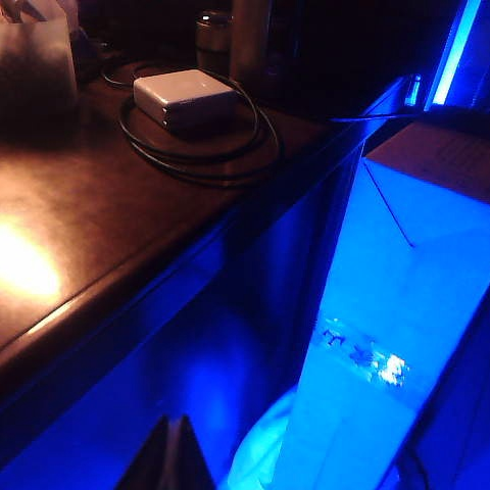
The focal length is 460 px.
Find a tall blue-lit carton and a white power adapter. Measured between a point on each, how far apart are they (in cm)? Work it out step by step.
Tall blue-lit carton: pixel (439, 198), depth ≈ 32.4 cm
White power adapter: pixel (185, 99), depth ≈ 43.7 cm
Offset across the image ≈ 21.2 cm
Depth offset = 43.7 - 32.4 = 11.3 cm
Distance = sqrt(offset across the image^2 + depth offset^2) = sqrt(21.2^2 + 11.3^2) = 24.0 cm
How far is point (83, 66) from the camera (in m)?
0.569
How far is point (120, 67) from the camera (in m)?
0.590
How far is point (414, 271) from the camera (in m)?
0.361
